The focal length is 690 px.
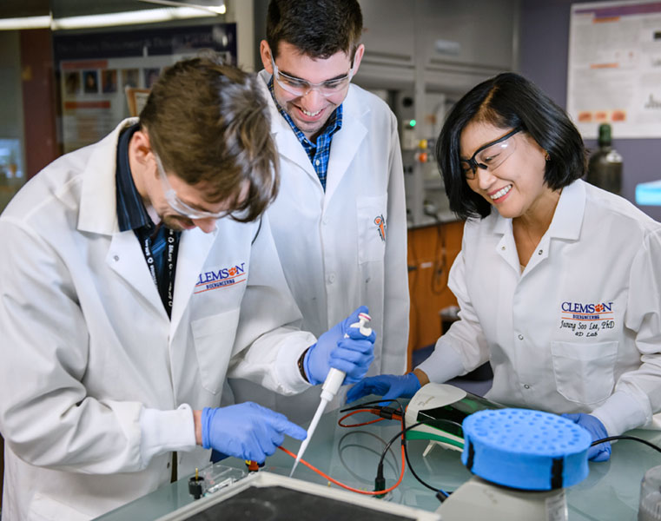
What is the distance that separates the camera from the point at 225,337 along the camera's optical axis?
4.98 feet

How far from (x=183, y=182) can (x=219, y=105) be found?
0.49ft

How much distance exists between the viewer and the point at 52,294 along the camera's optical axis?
123 centimetres

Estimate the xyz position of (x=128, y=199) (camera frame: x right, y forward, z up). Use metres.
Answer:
(-0.39, 1.33, 0.12)

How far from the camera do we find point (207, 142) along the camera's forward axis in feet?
3.60

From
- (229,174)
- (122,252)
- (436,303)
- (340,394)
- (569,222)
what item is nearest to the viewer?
(229,174)

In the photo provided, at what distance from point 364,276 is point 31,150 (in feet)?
4.49

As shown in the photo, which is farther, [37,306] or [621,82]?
[621,82]

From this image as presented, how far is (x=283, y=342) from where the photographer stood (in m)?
1.58

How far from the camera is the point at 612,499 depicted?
1.26 metres

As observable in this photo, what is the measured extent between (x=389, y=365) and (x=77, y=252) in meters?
1.25

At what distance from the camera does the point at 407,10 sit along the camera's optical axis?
378 centimetres

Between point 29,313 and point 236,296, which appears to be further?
point 236,296

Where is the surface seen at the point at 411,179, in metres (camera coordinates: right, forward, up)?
(0.47, 4.01, 0.47)

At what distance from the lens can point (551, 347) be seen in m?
1.68

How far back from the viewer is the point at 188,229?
52.5 inches

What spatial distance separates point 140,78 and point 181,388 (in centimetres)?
177

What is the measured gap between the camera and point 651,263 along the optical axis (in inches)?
61.9

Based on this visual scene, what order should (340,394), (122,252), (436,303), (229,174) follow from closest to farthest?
1. (229,174)
2. (122,252)
3. (340,394)
4. (436,303)

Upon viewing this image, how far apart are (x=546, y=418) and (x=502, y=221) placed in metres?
0.92

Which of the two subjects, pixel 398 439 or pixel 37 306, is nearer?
pixel 37 306

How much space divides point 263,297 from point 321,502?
0.80 metres

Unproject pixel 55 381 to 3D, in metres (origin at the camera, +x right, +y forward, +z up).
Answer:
(-0.49, 1.22, -0.21)
